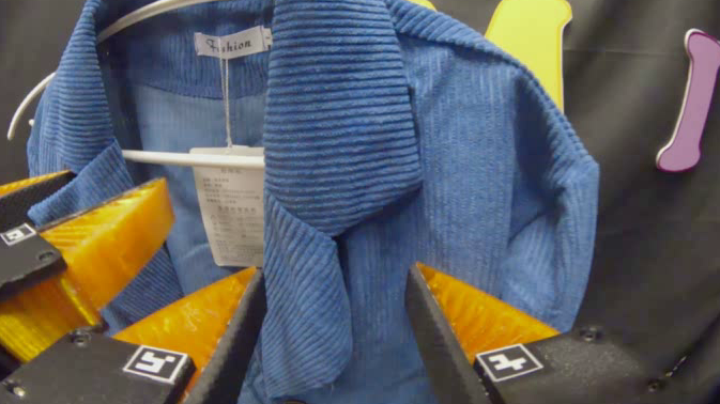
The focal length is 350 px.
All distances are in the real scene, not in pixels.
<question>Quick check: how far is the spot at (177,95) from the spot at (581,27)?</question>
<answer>Approximately 57 centimeters.</answer>
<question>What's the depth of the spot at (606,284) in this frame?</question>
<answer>Approximately 55 centimeters.</answer>
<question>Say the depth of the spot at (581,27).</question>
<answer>Approximately 40 centimeters.</answer>
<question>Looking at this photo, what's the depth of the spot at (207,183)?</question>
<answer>Approximately 19 centimeters.</answer>
